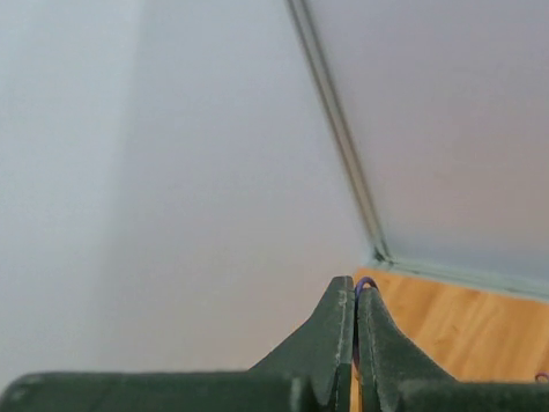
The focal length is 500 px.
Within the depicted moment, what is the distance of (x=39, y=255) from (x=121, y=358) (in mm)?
185

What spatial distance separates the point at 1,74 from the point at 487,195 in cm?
73.9

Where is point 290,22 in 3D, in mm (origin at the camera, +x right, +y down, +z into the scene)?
(31, -314, 879)

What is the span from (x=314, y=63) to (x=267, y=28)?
11.9 cm

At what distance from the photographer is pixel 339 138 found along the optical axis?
3.270 ft

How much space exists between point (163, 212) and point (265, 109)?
0.818 feet

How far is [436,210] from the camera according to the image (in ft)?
3.18

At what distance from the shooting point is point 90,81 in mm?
649

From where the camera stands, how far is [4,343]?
0.61 m

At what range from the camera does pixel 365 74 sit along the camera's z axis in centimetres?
88.6

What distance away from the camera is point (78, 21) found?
632mm

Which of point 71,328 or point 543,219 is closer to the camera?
point 71,328

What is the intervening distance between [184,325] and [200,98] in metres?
0.34

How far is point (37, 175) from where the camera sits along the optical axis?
61.8cm

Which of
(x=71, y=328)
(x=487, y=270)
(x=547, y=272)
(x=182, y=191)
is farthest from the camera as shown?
(x=487, y=270)

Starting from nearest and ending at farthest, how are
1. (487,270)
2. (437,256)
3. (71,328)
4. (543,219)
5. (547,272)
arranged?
(71,328) < (543,219) < (547,272) < (487,270) < (437,256)

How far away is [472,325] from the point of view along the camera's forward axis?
33.54 inches

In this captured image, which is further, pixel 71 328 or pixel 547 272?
pixel 547 272

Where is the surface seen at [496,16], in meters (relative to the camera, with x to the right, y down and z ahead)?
(0.317, -0.272, 0.684)

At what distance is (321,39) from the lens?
0.90 meters

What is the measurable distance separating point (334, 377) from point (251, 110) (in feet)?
2.57

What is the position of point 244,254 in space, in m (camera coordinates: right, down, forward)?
(-0.047, 0.082, 0.859)
